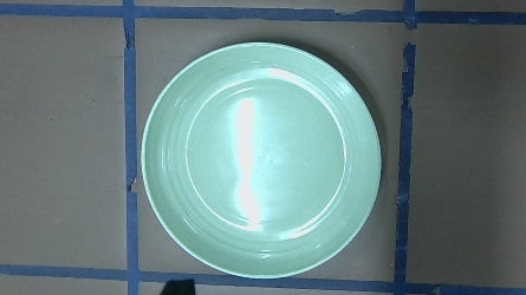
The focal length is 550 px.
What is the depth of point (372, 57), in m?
0.472
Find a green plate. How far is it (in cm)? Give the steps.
Location: (259, 159)
Edges: (141, 160), (381, 160)
Span in the image = 381 − 141 = 240 px
Real span ≈ 20.9 cm
Depth = focal length × real span / span in the image = 550 × 20.9 / 240 = 47.9 cm
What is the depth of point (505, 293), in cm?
49.2
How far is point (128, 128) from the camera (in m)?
0.491
